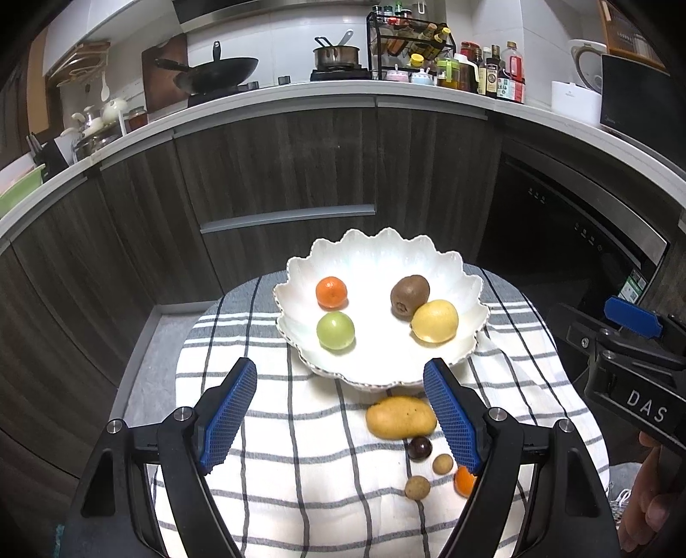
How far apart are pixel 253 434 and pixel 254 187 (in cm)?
67.6

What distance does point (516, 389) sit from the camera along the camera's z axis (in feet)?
0.905

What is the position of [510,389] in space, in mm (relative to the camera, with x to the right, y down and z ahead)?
(225, 129, 278)

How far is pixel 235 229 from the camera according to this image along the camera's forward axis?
2.624ft

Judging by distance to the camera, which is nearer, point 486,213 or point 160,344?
point 486,213

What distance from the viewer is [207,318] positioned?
1.304ft

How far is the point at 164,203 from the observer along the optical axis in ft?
2.283

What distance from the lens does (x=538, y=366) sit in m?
0.294

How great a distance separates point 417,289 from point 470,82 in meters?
0.988

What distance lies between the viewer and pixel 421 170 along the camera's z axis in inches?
28.04

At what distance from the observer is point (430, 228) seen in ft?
2.802

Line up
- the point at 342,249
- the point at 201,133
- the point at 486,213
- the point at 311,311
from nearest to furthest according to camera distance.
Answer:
the point at 311,311, the point at 342,249, the point at 201,133, the point at 486,213

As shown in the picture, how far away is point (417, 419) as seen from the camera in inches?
9.51

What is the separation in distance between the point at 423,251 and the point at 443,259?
0.038m

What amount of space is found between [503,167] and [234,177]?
813mm

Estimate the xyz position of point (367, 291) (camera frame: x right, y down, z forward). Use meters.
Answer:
(0.043, 0.000, 0.419)

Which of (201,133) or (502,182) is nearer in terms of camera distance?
(201,133)
